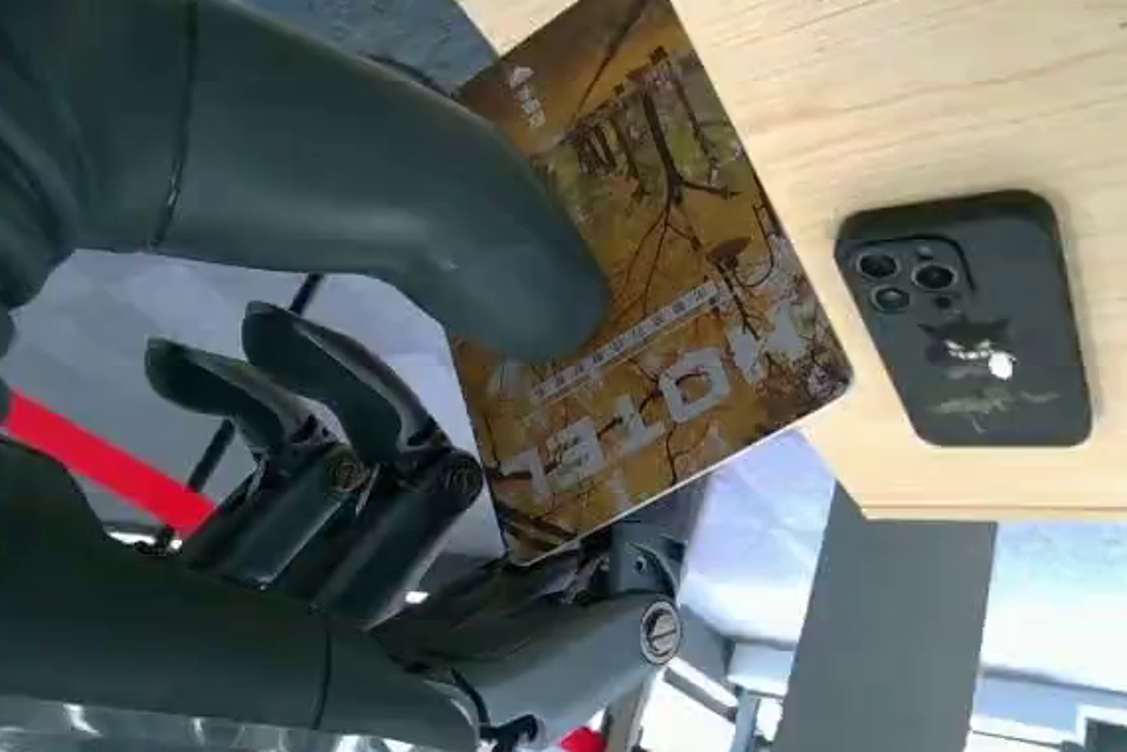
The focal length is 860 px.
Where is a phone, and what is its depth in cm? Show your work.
Position in the image: (952, 266)
Edge pixels: (875, 345), (1072, 309)
Apparent size = sqrt((1072 - 875)^2 + (345 - 309)^2) = 200 px
Physical size: about 7.3 cm
Distance = focal length * physical size / apparent size = 860 * 7.3 / 200 = 31.4 cm
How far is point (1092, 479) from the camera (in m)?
0.415
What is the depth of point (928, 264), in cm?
30.4
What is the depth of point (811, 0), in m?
0.247
